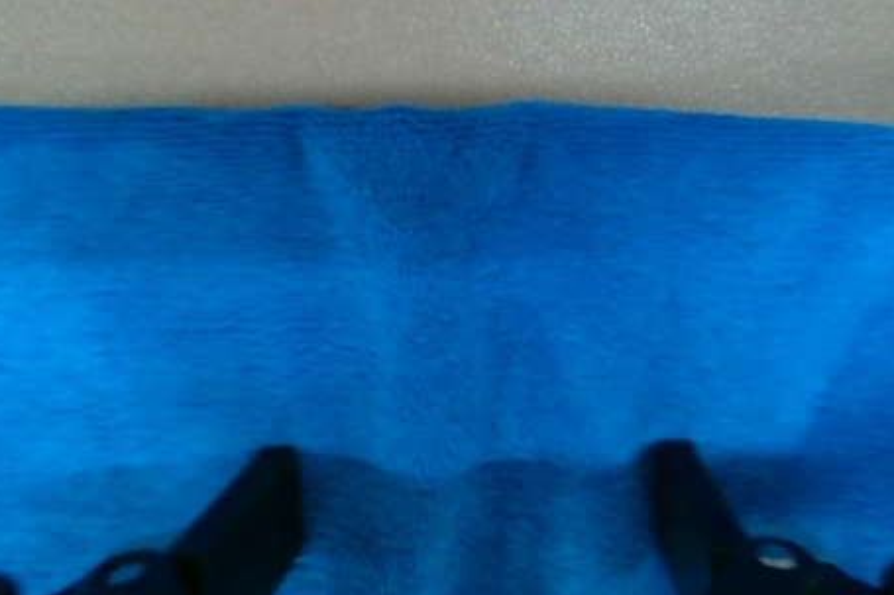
Determine, in the wrist camera frame, whether the TCP must shift up or down to point straight at the cloth at column 484, row 268. Tell me briefly. In the picture, up.
I need to line up with the cloth at column 484, row 268. How far sideways? Tell me briefly. 0.003 m to the right or so.
